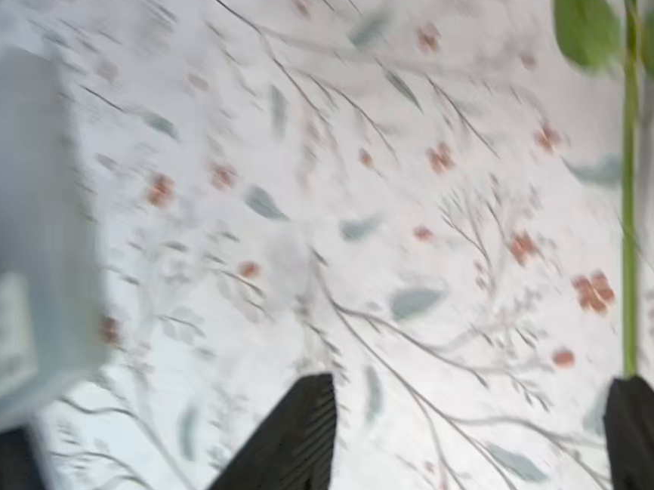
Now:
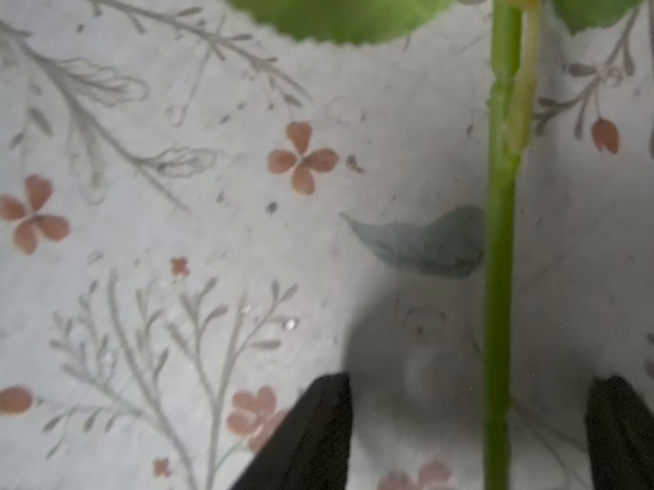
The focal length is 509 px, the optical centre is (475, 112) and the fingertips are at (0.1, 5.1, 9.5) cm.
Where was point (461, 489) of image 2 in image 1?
[612, 286]
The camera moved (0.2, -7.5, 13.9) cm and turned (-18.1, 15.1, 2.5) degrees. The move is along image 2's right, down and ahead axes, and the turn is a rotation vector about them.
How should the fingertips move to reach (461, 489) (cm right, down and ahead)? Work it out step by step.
In image 1: (612, 286)
Lens distortion: small
With the camera's turn undone = (612, 286) rotated by (18.1, -15.1, -2.5) degrees = (474, 112)
Disparity in y = 112 − 489 = -377 px
Pixels from centre = 112 − 112 = 0 px
Depth = (focal length × move down − pixels from centre × move ahead) ÷ disparity = (509 × (-7.5) − 0 × 13.9) ÷ (-377) = (-3817.5 − 0) ÷ (-377) = -3817.5 ÷ (-377) = 10.1 cm
Right of the camera ≈ -0.3 cm
Down from the camera ≈ 7.0 cm
From the fingertips = (right, down, depth) − fingertips = (-0.3, 7.0, 10.1) − (0.1, 5.1, 9.5) = (-0.4, 1.9, 0.6) cm
Between the fingers? no
